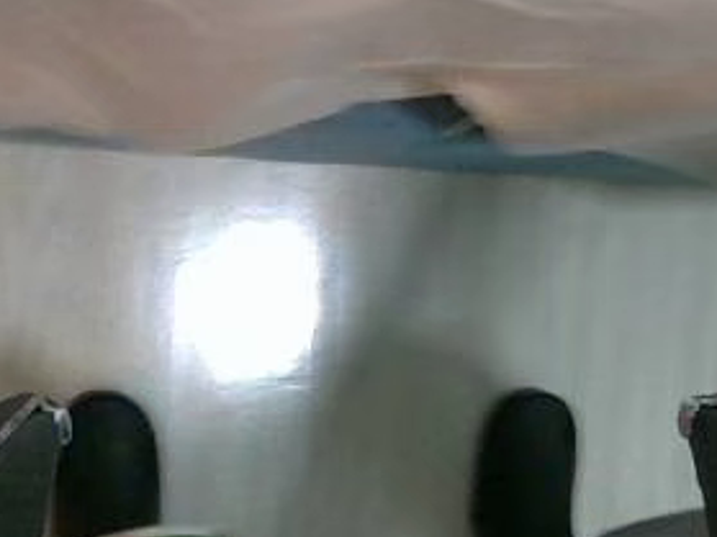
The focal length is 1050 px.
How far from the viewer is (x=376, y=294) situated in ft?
2.18

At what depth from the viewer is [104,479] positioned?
1.897 ft

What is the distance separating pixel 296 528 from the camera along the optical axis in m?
0.66

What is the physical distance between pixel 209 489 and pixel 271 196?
0.613 ft

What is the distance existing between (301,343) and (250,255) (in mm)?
64

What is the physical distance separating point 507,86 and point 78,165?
355 millimetres

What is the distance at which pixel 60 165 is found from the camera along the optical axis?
2.014 feet

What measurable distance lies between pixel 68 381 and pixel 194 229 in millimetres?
120

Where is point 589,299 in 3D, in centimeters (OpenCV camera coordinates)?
(15.3, 2.1, 70.1)

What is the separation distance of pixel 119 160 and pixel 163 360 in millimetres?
124

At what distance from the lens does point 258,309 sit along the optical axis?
0.64 meters

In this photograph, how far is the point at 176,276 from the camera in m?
0.63

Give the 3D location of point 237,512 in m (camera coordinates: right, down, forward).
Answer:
(-0.077, 0.154, 0.645)

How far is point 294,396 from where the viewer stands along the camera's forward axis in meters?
0.65

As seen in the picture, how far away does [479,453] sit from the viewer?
0.67m

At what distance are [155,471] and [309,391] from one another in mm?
111

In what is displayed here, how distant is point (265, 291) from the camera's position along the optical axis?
644mm

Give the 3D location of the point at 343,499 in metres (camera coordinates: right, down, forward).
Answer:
(-0.011, 0.149, 0.662)
